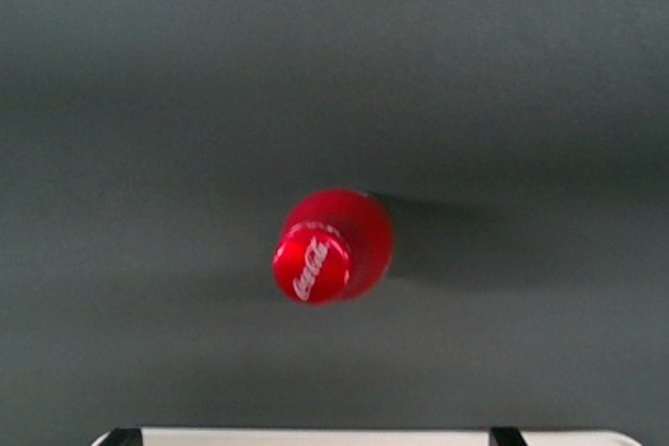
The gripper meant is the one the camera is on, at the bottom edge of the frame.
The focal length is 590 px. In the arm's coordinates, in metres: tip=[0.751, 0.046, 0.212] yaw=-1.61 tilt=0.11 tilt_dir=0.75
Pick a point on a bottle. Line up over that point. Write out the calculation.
Bottle: at (334, 251)
Going straight down, the gripper lands at: (360, 302)
Gap right in the image ≈ 0.002 m
Gap up in the image ≈ 0.046 m
Image right, in the arm's axes = (cos(yaw), sin(yaw)) = (cos(-1.61), sin(-1.61)) = (-0.039, -0.999)
Image up, in the arm's axes = (-sin(yaw), cos(yaw)) = (0.999, -0.039)
Move = gap right · image right + gap up · image up = 0.002 · (-0.039, -0.999) + 0.046 · (0.999, -0.039) = (0.046, -0.004) m
New position = tip + move = (0.751, 0.046) + (0.046, -0.004) = (0.797, 0.042) m
Distance to move = √(0.046² + (-0.004)²) = 0.046 m
Lined up before the move (within 0.02 m)? 0.046 ≥ 0.02, so no
